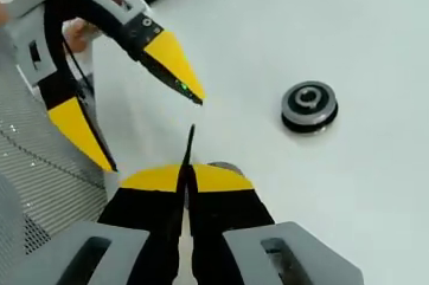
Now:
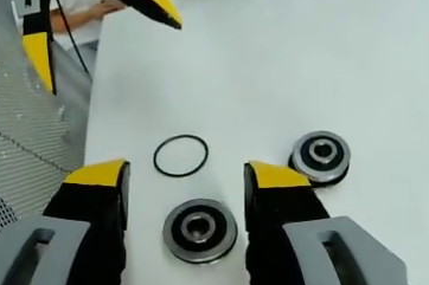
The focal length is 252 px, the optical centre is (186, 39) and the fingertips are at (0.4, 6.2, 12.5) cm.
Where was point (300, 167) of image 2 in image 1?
[289, 115]
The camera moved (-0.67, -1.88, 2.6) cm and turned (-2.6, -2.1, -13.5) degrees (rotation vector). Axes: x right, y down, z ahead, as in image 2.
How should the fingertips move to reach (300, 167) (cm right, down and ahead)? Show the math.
In image 1: (289, 115)
Lens distortion: too large to triangulate
Estimated depth ≈ 13.2 cm
Right of the camera ≈ 7.2 cm
Down from the camera ≈ 8.1 cm
From the fingertips = (right, down, depth) - fingertips = (7.2, 8.1, 13.2) - (0.4, 6.2, 12.5) = (6.8, 1.9, 0.7) cm
Between the fingers? no
